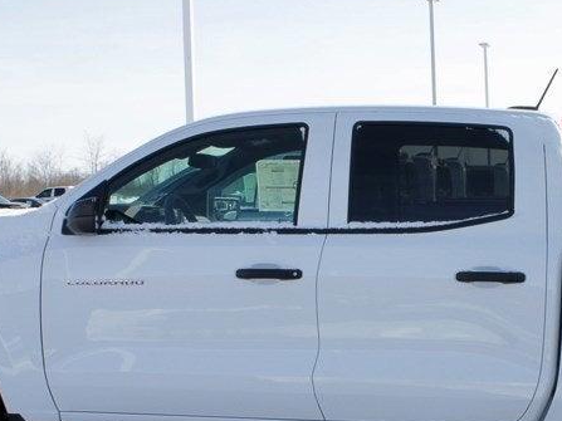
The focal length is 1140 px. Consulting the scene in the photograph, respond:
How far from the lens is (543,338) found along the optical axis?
498 cm

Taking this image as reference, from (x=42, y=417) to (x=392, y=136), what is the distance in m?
2.21

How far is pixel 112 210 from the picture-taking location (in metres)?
5.72

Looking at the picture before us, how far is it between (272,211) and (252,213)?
0.36 feet

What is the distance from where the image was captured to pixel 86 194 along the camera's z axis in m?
5.73

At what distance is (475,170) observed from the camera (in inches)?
209

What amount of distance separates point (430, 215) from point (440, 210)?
53 mm

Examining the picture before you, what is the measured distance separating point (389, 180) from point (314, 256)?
51 cm

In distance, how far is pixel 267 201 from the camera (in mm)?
5539

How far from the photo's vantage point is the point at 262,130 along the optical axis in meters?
5.63

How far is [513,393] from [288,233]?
1290mm

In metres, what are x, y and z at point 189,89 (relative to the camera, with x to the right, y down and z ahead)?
(-1.38, -1.83, 17.99)

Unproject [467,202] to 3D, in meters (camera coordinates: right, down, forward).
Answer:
(0.86, -0.04, 5.28)

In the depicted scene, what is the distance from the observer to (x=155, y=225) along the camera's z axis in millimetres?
5631

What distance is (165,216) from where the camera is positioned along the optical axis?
18.6 ft

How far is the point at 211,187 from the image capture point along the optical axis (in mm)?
5641

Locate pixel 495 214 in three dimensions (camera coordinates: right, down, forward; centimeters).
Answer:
(99, 1, 521)

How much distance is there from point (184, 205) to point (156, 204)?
0.45 feet
